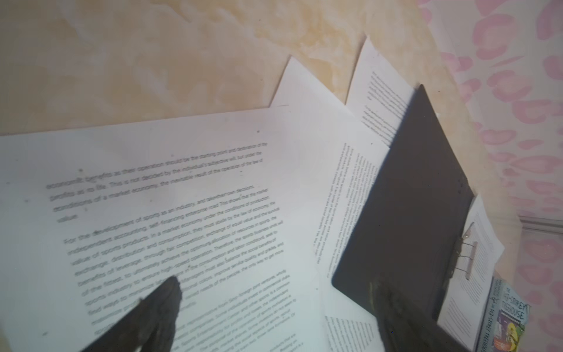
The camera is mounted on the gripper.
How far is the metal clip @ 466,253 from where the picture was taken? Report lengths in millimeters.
The camera is 362 mm from the metal clip @ 466,253.
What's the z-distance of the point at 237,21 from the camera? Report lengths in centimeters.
Roughly 16.7 cm.
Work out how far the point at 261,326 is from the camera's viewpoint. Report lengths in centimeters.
Around 18.1 cm.
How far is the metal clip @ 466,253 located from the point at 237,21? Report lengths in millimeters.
Roughly 501 mm in a straight line.
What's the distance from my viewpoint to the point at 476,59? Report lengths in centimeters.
Approximately 35.5 cm.
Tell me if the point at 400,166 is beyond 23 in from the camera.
No.
